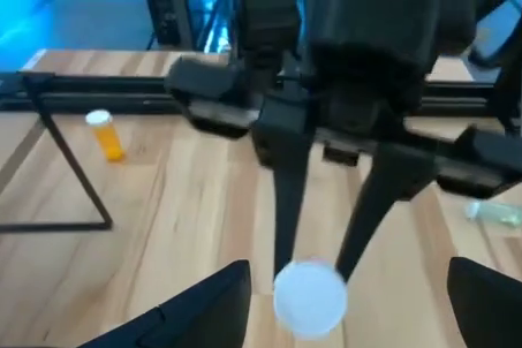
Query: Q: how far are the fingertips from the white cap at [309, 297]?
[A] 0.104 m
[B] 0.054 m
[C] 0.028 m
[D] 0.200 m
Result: [C] 0.028 m
